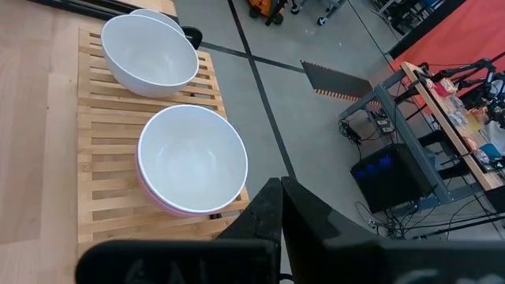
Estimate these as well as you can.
Width-wise, the white bowl at (150, 54) comes in at 15.0 centimetres.
